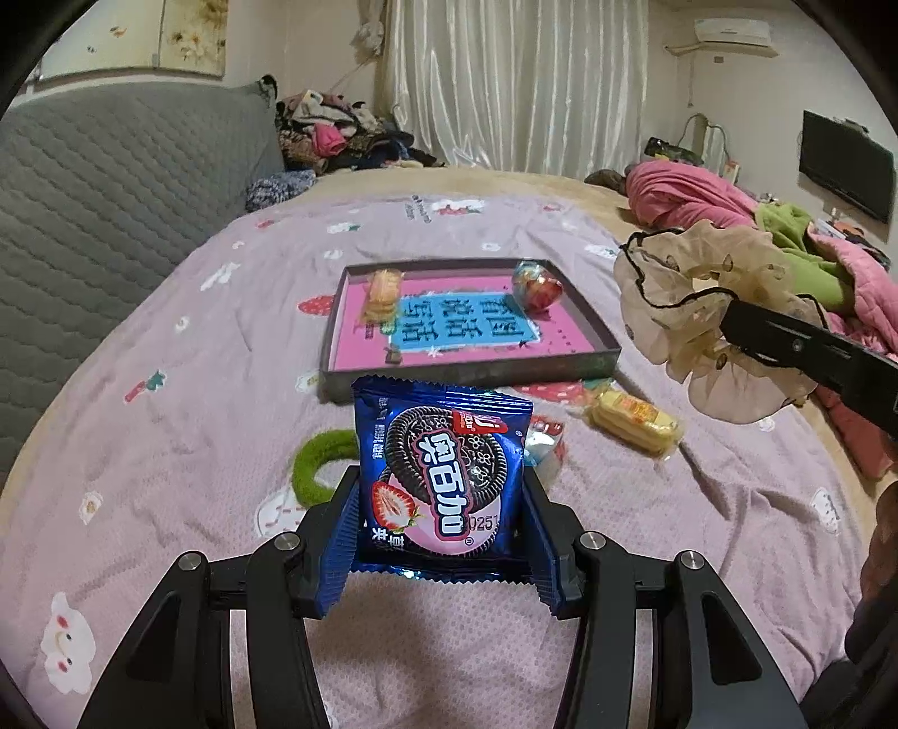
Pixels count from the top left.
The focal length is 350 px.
Operator: Distance of the blue biscuit packet at (441, 451) relative to the lilac strawberry-print bedspread at (169, 444) in m?
Robot: 0.286 meters
Operator: Do you know how wide the blue biscuit packet is in m?
Robot: 0.052 meters
Operator: Of the blue biscuit packet and the lilac strawberry-print bedspread, which has the smaller depth?
Robot: The blue biscuit packet
